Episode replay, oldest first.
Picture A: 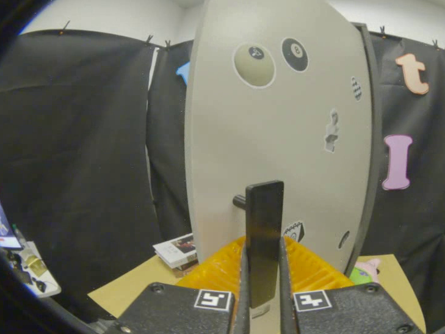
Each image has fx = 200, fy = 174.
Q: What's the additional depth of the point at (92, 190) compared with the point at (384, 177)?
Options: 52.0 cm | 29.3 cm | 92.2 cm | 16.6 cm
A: 29.3 cm
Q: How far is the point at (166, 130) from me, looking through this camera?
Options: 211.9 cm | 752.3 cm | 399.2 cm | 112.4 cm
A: 112.4 cm
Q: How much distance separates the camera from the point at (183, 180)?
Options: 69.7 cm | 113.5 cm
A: 113.5 cm
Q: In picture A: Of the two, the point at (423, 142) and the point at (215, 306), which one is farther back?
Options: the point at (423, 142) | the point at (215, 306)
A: the point at (423, 142)
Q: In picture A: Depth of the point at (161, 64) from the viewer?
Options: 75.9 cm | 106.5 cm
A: 106.5 cm
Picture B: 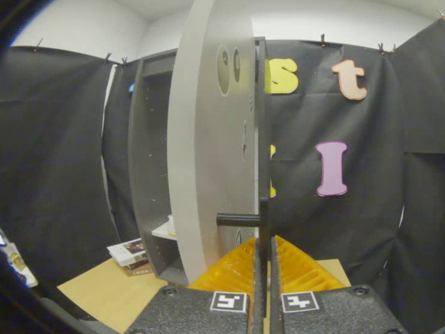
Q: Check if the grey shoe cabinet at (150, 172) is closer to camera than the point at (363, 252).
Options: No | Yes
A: Yes
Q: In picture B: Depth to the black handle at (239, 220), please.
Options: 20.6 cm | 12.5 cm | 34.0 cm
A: 12.5 cm
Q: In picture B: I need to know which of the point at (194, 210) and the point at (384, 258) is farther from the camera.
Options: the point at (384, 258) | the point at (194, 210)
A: the point at (384, 258)
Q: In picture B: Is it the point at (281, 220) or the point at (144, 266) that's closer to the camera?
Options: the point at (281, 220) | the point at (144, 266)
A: the point at (144, 266)
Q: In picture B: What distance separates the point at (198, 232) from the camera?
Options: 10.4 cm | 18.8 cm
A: 10.4 cm
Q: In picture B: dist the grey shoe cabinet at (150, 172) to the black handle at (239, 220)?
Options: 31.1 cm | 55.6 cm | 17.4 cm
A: 55.6 cm
